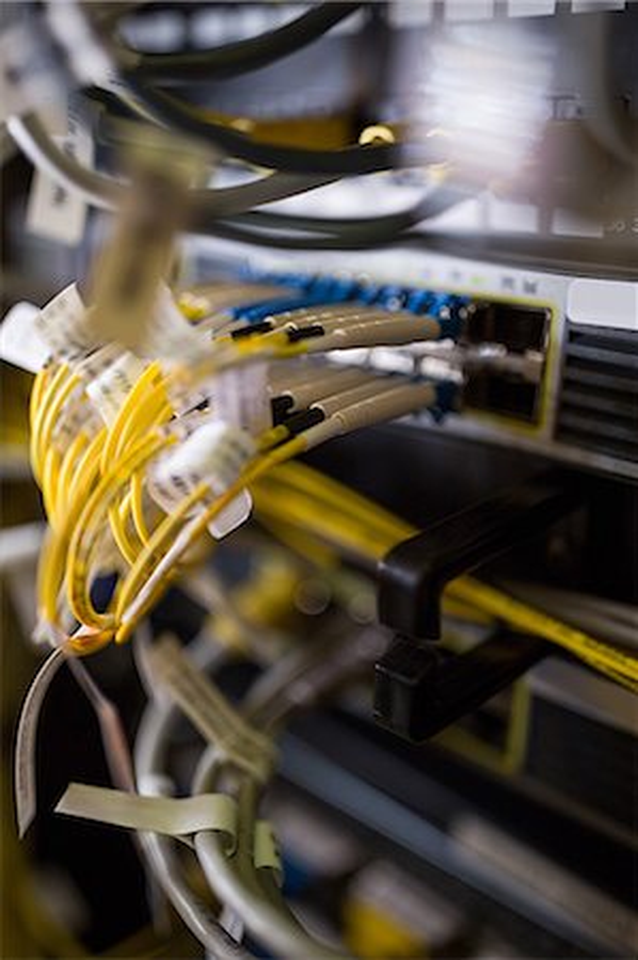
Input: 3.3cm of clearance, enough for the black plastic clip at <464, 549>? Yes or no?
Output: yes
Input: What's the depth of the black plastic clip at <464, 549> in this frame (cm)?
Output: 36.0
